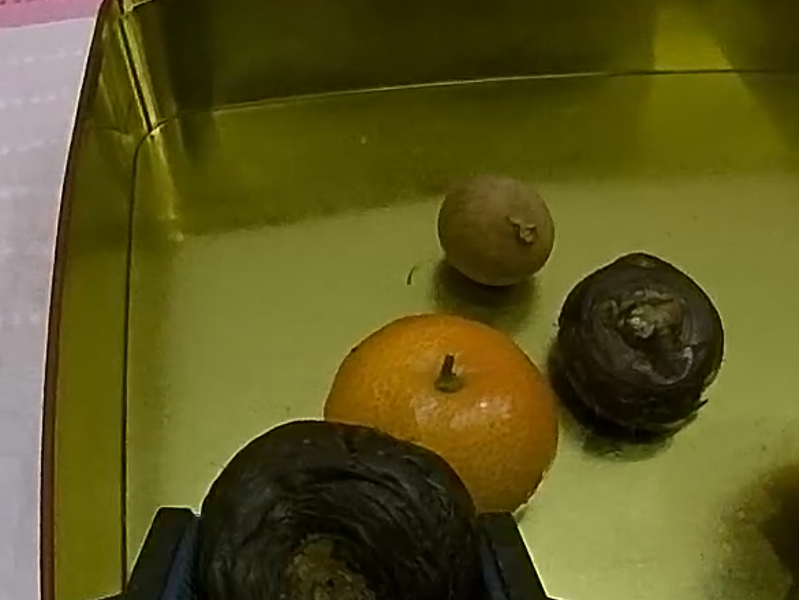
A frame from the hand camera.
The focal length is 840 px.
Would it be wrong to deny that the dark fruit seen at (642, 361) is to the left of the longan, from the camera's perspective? no
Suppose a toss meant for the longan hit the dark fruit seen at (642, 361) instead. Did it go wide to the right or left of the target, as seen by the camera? right
